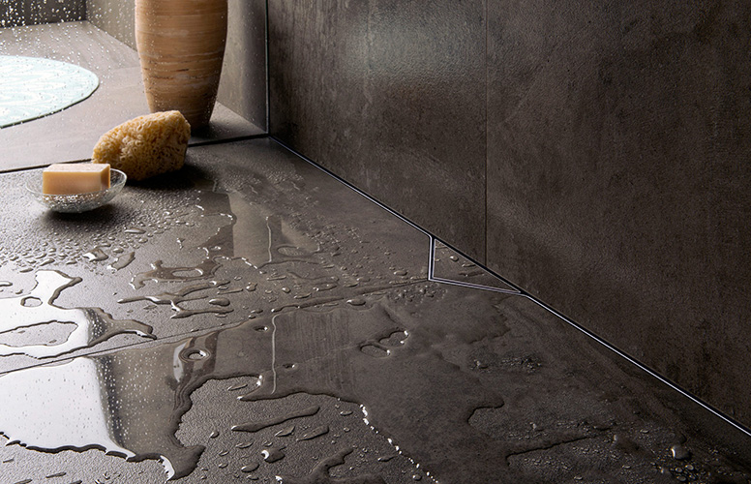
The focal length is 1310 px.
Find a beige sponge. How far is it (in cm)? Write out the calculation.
Pixel: (145, 145)
Endpoints: (91, 160), (190, 134)
Size in pixels = √((190 − 91)² + (160 − 134)²) = 102 px
True size ≈ 13.6 cm
Distance from the camera = focal length × true size ÷ size in pixels = 1310 × 13.6 ÷ 102 = 174.7 cm
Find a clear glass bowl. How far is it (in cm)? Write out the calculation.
Pixel: (78, 197)
Endpoints: (36, 199), (122, 189)
Size in pixels = √((122 − 36)² + (199 − 189)²) = 87 px
True size ≈ 10.9 cm
Distance from the camera = focal length × true size ÷ size in pixels = 1310 × 10.9 ÷ 87 = 164.1 cm
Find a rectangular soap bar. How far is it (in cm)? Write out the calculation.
Pixel: (75, 178)
Endpoints: (42, 181), (108, 175)
Size in pixels = √((108 − 42)² + (181 − 175)²) = 66 px
True size ≈ 8.4 cm
Distance from the camera = focal length × true size ÷ size in pixels = 1310 × 8.4 ÷ 66 = 166.7 cm
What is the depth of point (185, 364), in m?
1.321
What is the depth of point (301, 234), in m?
1.593
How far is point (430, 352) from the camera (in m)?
1.340
